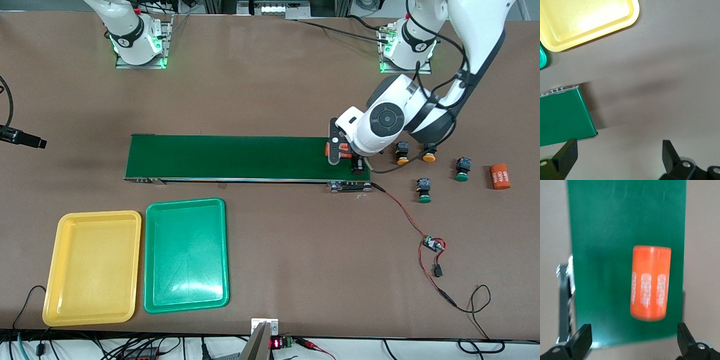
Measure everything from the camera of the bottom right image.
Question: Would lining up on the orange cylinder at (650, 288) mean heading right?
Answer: Yes.

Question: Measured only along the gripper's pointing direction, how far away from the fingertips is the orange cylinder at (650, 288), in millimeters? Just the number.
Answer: 6

